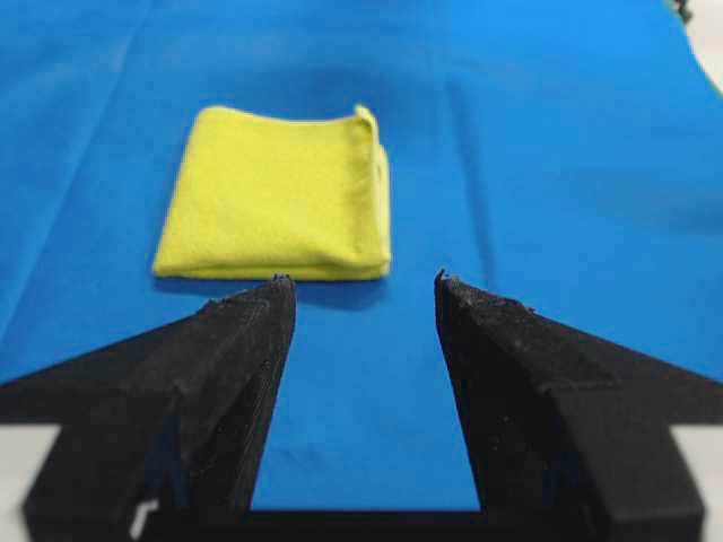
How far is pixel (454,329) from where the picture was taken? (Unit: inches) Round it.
5 inches
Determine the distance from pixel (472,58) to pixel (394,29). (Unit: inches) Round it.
3 inches
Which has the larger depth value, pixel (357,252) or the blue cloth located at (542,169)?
The blue cloth located at (542,169)
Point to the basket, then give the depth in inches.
Basket not found
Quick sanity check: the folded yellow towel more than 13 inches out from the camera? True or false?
True
